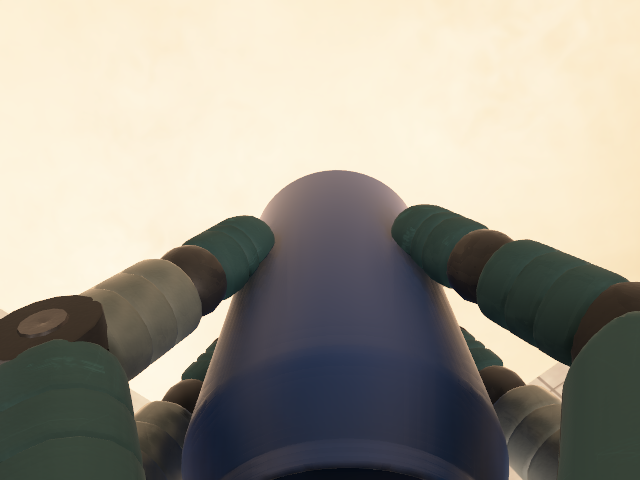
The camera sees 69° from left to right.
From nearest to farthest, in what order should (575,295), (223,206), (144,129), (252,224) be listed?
(575,295)
(252,224)
(144,129)
(223,206)

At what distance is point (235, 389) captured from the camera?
0.237ft

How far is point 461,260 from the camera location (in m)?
0.094

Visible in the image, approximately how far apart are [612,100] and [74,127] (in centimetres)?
43.4

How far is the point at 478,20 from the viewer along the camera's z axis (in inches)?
13.58

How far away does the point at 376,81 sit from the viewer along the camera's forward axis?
1.197 feet

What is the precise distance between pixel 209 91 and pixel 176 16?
0.188 feet

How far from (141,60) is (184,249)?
32.0 centimetres

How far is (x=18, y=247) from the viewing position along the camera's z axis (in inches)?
17.11

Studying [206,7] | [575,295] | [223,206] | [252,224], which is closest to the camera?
[575,295]

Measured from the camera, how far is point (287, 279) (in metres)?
0.094

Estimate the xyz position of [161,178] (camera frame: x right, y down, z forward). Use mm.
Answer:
(-137, -53, 403)

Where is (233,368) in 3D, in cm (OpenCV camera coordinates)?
(-1.4, 2.1, 7.6)

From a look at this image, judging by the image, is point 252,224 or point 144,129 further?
point 144,129

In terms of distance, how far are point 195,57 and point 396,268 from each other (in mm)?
322

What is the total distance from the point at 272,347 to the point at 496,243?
1.94 inches

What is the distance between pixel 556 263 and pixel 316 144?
0.320m

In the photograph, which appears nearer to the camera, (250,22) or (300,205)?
(300,205)

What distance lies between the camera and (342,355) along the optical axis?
0.229 feet

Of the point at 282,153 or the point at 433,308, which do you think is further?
the point at 282,153

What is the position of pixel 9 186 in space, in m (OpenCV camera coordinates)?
(-0.273, -0.047, 0.409)

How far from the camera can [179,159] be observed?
0.395m

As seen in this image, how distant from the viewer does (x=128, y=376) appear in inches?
3.19
